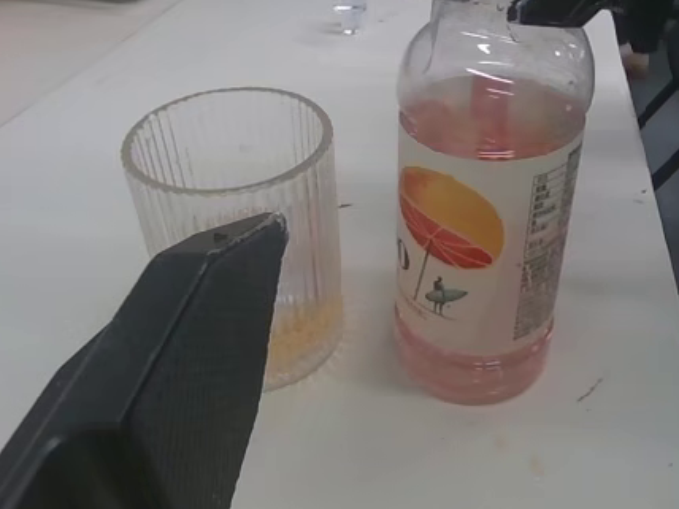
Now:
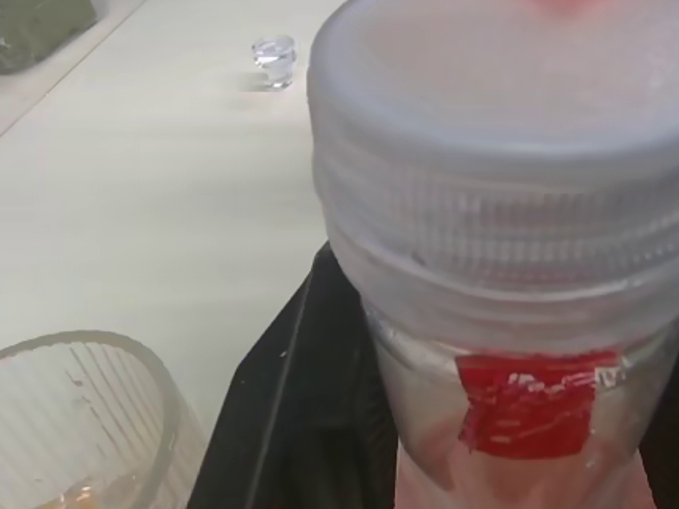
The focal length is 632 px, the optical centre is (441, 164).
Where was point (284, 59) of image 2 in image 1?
[356, 9]
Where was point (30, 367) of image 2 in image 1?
[226, 109]
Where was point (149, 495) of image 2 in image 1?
[323, 160]
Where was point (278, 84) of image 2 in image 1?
[348, 31]
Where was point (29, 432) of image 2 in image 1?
[215, 157]
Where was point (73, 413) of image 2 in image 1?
[243, 154]
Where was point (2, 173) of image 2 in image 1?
[125, 66]
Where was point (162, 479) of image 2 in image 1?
[330, 154]
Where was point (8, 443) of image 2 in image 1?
[203, 160]
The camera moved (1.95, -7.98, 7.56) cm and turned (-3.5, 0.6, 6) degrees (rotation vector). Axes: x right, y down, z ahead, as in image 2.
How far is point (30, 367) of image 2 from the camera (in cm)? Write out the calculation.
Match in image 1: (226, 109)
Lens distortion: small
Without the rotation = (226, 109) rotated by (3.5, -0.6, -6) degrees = (211, 93)
Disparity in y = 93 - 367 = -274 px
Pixels from centre = 93 - 164 = -71 px
Depth = (focal length * move down - pixels from centre * move ahead) / disparity = (632 * (-7.98) - (-71) * 7.56) / (-274) = (-5043.36 - (-536.76)) / (-274) = -4506.6 / (-274) = 16.4 cm
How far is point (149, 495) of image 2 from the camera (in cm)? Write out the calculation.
Match in image 1: (323, 160)
Lens distortion: small
Without the rotation = (323, 160) rotated by (3.5, -0.6, -6) degrees = (314, 134)
Disparity in y = 134 - 495 = -361 px
Pixels from centre = 134 - 164 = -30 px
Depth = (focal length * move down - pixels from centre * move ahead) / disparity = (632 * (-7.98) - (-30) * 7.56) / (-361) = (-5043.36 - (-226.8)) / (-361) = -4816.56 / (-361) = 13.3 cm
